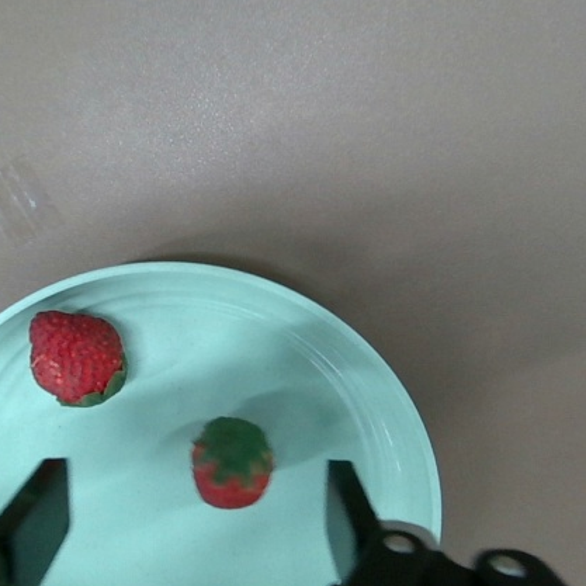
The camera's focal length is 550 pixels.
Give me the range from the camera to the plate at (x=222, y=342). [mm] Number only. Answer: 207
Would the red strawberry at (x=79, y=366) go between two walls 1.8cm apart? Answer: no
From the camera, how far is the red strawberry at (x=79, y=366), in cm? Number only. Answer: 18.2
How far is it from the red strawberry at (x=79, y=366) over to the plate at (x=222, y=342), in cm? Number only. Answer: 5.4
